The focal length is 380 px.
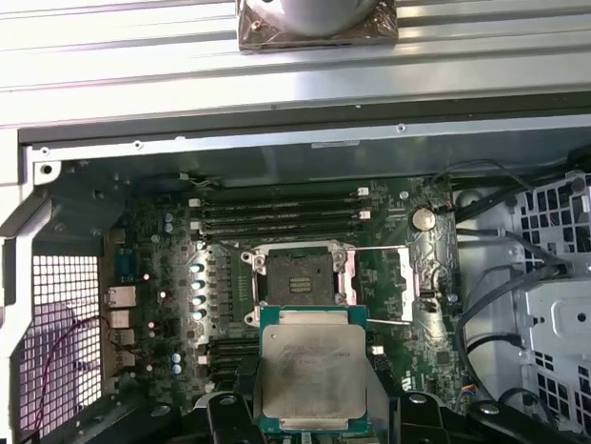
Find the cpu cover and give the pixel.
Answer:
(407, 286)

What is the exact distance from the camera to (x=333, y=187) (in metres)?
0.342

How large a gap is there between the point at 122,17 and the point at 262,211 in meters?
0.256

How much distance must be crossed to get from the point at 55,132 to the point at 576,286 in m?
0.334

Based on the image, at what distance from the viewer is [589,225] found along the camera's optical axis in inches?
10.41

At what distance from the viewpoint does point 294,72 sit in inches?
15.03

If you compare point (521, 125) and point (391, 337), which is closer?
point (521, 125)

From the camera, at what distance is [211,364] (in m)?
0.323

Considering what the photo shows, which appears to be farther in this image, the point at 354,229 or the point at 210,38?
the point at 210,38

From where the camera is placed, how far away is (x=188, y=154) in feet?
0.822

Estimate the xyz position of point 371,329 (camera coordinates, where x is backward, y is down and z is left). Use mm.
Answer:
(-332, 95, -67)

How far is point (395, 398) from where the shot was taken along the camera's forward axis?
0.116 meters

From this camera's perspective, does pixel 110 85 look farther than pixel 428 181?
Yes

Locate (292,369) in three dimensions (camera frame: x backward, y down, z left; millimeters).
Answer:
(-156, 61, 1)

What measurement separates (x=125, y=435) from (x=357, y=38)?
0.376m

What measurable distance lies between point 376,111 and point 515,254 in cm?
23.7

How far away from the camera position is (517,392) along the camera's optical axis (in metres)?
0.314

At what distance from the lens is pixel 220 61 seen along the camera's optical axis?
0.385 meters
